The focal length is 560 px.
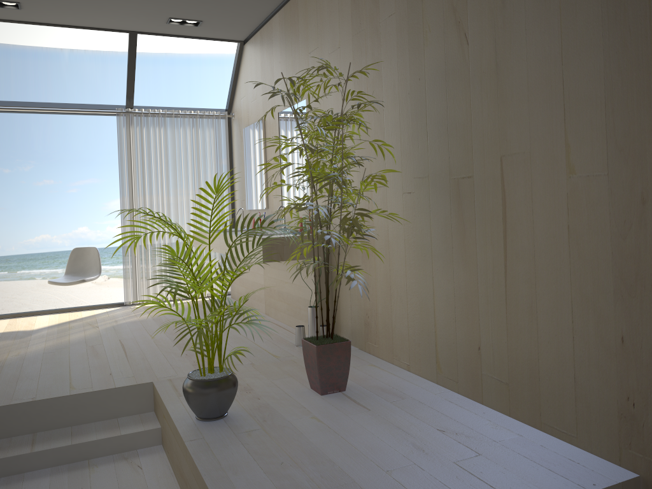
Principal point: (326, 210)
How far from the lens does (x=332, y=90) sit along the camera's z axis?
4.05 metres

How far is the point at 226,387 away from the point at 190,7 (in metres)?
3.54

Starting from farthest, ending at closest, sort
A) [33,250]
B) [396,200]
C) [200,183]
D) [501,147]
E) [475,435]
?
[33,250] → [200,183] → [396,200] → [501,147] → [475,435]

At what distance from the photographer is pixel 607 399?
2060 mm

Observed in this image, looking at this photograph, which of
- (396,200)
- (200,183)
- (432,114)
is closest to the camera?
(432,114)

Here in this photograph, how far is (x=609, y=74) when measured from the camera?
2003 mm

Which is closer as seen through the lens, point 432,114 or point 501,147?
point 501,147

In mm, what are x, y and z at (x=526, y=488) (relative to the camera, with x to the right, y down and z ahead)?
(674, 932, 1890)

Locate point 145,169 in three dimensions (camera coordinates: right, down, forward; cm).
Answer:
(-193, -44, 601)

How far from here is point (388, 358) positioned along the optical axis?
3479 mm

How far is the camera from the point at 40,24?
513 centimetres

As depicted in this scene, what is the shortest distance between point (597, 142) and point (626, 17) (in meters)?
0.43

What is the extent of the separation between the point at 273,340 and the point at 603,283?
2.62 metres

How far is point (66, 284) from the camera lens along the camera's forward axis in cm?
520

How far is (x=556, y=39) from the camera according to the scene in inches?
86.9

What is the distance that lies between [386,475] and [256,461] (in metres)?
0.51

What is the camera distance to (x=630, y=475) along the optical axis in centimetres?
195

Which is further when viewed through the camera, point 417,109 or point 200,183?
point 200,183

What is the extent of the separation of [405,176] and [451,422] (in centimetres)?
135

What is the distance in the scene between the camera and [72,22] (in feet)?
16.9

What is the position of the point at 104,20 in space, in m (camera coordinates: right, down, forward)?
(-2.02, -1.73, 5.14)

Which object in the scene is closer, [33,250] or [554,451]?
[554,451]

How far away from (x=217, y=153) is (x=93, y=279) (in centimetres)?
193
